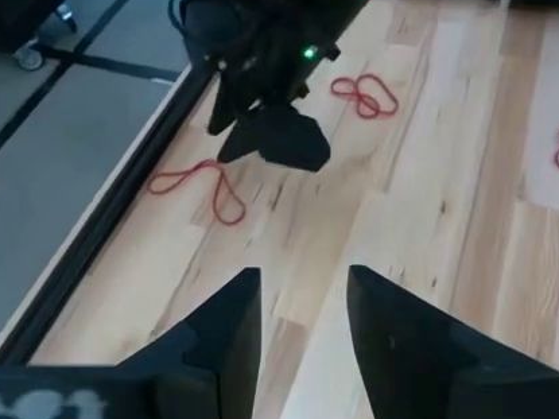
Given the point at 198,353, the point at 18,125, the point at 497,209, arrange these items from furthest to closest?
the point at 18,125
the point at 497,209
the point at 198,353

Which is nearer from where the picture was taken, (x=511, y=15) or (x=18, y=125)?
(x=511, y=15)

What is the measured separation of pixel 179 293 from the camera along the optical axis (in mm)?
399

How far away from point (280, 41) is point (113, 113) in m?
1.652

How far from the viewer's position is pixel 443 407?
0.063 metres

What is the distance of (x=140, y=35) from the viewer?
2083mm

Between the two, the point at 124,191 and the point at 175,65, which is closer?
the point at 124,191

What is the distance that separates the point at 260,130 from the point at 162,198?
7.04 inches

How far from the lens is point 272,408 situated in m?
0.337

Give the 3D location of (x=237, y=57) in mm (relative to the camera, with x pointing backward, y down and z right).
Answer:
(-320, -112, -31)

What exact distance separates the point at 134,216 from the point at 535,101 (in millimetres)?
437

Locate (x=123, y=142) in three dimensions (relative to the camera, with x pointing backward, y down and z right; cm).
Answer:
(-170.1, -26.5, -61.7)

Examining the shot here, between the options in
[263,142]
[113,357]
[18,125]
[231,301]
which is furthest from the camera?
[18,125]

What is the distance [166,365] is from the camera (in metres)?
0.060

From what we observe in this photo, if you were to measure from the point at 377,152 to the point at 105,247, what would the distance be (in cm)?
29.4

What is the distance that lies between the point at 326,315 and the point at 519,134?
271 millimetres

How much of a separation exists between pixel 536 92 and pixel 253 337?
497 millimetres

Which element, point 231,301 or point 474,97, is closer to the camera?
point 231,301

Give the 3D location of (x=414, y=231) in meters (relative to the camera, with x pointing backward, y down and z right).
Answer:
(-0.401, 0.020, 0.122)

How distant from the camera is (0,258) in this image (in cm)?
148.7

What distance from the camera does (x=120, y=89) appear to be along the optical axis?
188.0 centimetres

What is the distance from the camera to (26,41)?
1.908 metres

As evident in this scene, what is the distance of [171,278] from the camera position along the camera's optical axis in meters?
0.408
